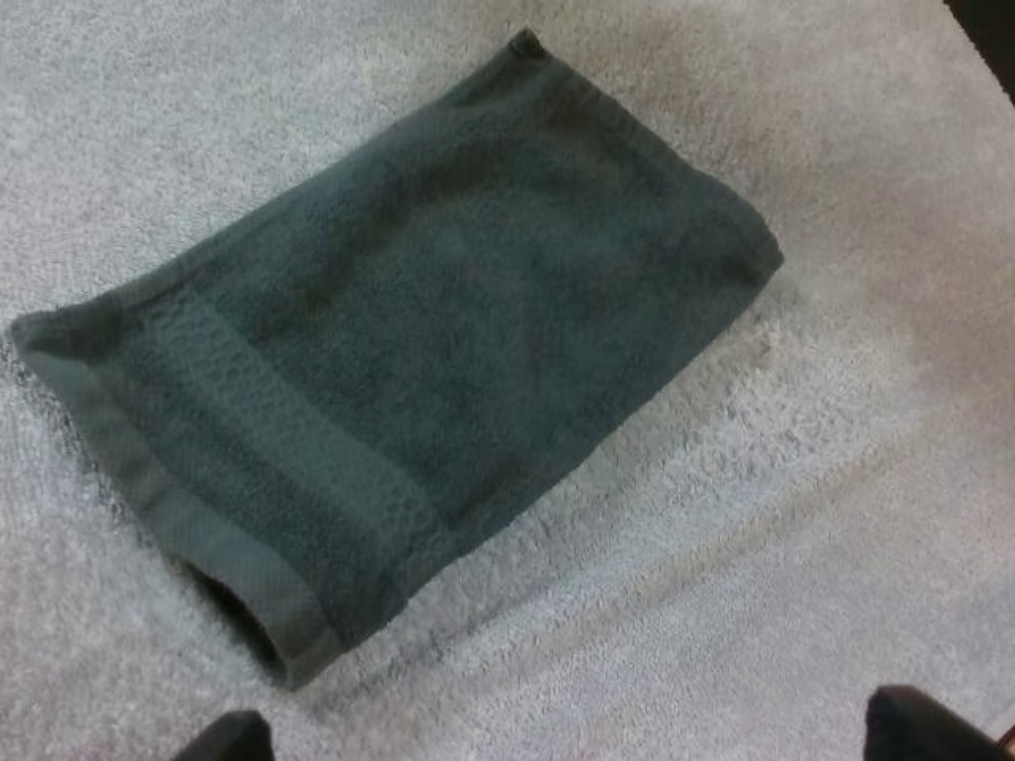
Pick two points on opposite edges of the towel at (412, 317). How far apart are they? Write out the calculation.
True size ≈ 14.3 cm
Opposite edges: (309, 179), (543, 491)
Apparent size = √((543 − 309)² + (491 − 179)²) = 390 px
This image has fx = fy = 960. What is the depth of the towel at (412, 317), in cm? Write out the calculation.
Distance from the camera = focal length × true size ÷ apparent size = 960 × 14.3 ÷ 390 = 35.2 cm
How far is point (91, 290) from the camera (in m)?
0.325
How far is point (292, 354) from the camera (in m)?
0.335
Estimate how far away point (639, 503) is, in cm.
37.9
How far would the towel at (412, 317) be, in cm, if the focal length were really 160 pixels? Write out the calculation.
Distance from the camera = focal length × true size ÷ apparent size = 160 × 14.3 ÷ 390 = 5.9 cm
